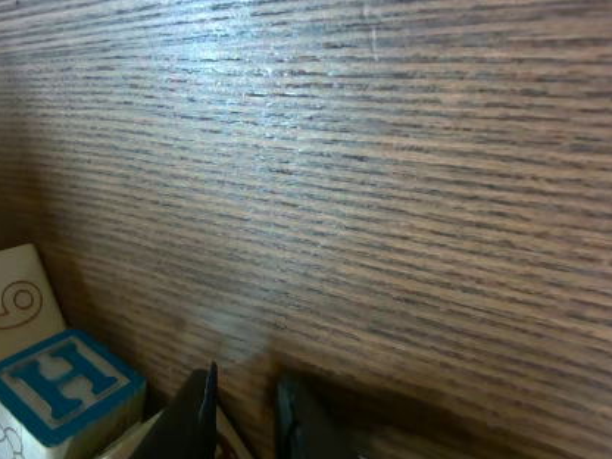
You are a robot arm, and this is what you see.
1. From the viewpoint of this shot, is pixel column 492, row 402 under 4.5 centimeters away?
No.
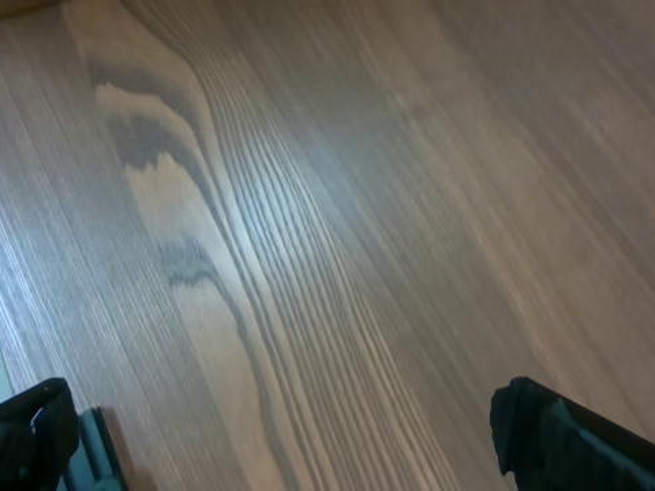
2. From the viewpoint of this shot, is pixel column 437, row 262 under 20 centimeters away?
No.
